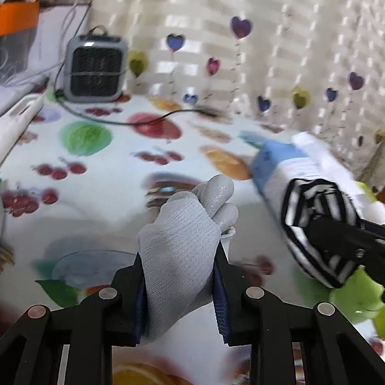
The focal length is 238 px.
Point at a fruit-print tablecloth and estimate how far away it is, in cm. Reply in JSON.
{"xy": [102, 171], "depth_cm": 28.3}
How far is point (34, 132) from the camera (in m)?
0.313
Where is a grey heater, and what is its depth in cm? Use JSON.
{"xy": [96, 67], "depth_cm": 37.4}
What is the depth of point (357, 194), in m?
0.227
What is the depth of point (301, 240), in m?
0.129
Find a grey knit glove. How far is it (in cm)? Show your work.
Position in the image: (187, 217)
Edge pixels: (136, 245), (212, 269)
Span in pixels = √((212 − 136)² + (269 − 245)²) = 80 px
Physical span ≈ 3.3 cm
Depth = focal length × physical span / span in pixels = 238 × 3.3 / 80 = 9.8 cm
